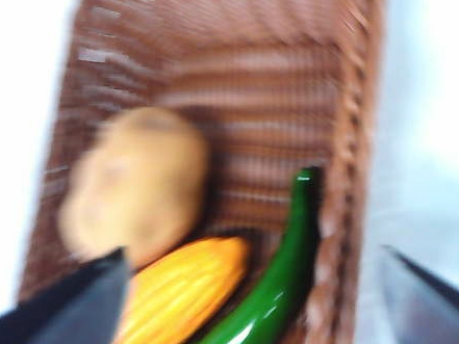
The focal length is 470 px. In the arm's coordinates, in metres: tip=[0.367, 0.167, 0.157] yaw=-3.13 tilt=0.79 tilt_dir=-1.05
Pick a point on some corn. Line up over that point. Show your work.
Corn: at (182, 288)
Going straight down, the gripper lands at: (328, 277)
Gap right in the image ~ -0.074 m
Gap up in the image ~ -0.003 m
Image right, in the arm's axes = (cos(yaw), sin(yaw)) = (cos(-3.13), sin(-3.13)) = (-1.000, -0.012)
Image up, in the arm's axes = (-sin(yaw), cos(yaw)) = (0.012, -1.000)
Move = gap right * image right + gap up * image up = -0.074 * (-1.000, -0.012) + (-0.003) * (0.012, -1.000) = (0.074, 0.004) m
Target = tip + move = (0.367, 0.167) + (0.074, 0.004) = (0.441, 0.171) m
Length of the move = sqrt(0.074**2 + 0.004**2) = 0.074 m
Already lined up (within 0.02 m)? 0.074 >= 0.02, so no
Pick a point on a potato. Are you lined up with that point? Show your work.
Potato: at (136, 192)
Going straight down, the gripper lands at: (328, 277)
Gap right in the image ~ -0.088 m
Gap up in the image ~ 0.040 m
Image right, in the arm's axes = (cos(yaw), sin(yaw)) = (cos(-3.13), sin(-3.13)) = (-1.000, -0.012)
Image up, in the arm's axes = (-sin(yaw), cos(yaw)) = (0.012, -1.000)
Move = gap right * image right + gap up * image up = -0.088 * (-1.000, -0.012) + 0.040 * (0.012, -1.000) = (0.088, -0.039) m
Target = tip + move = (0.367, 0.167) + (0.088, -0.039) = (0.455, 0.128) m
Length of the move = sqrt(0.088**2 + (-0.039)**2) = 0.096 m
Lined up (within 0.02 m)? 0.096 >= 0.02, so no
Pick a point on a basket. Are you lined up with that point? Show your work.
Basket: at (252, 36)
Going straight down, the gripper lands at: (328, 277)
Gap right in the image ~ -0.047 m
Gap up in the image ~ 0.141 m
Image right, in the arm's axes = (cos(yaw), sin(yaw)) = (cos(-3.13), sin(-3.13)) = (-1.000, -0.012)
Image up, in the arm's axes = (-sin(yaw), cos(yaw)) = (0.012, -1.000)
Move = gap right * image right + gap up * image up = -0.047 * (-1.000, -0.012) + 0.141 * (0.012, -1.000) = (0.049, -0.140) m
Target = tip + move = (0.367, 0.167) + (0.049, -0.140) = (0.416, 0.027) m
Length of the move = sqrt(0.049**2 + (-0.140)**2) = 0.148 m
Lined up (within 0.02 m)? 0.148 >= 0.02, so no
